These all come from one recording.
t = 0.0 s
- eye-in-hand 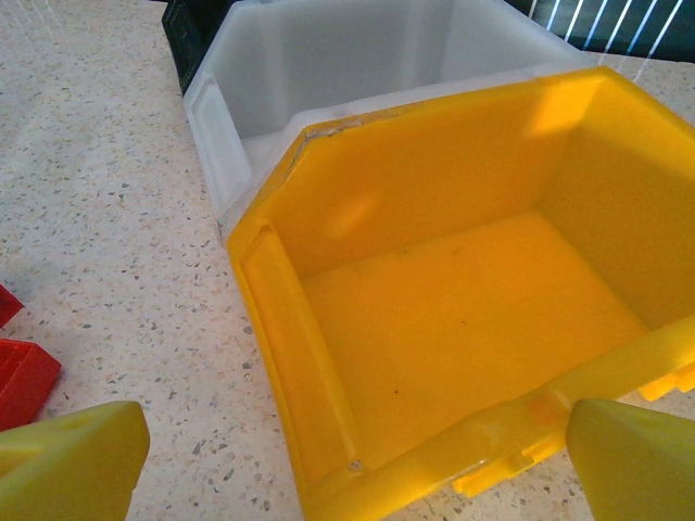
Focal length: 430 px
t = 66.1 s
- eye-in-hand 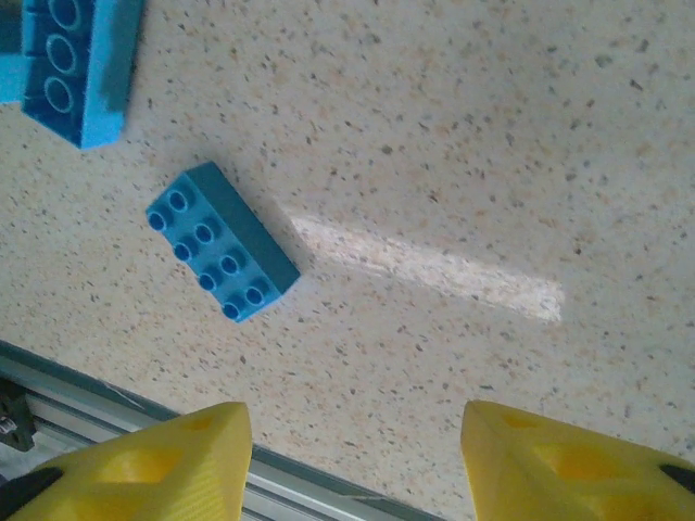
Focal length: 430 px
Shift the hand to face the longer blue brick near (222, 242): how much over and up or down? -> left 2.1 inches, then up 0.1 inches
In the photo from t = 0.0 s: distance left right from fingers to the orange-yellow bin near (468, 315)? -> right 2.1 inches
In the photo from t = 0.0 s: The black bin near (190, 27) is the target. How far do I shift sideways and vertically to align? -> left 4.4 inches, then up 3.6 inches
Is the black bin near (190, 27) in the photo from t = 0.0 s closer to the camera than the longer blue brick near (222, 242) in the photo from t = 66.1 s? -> no
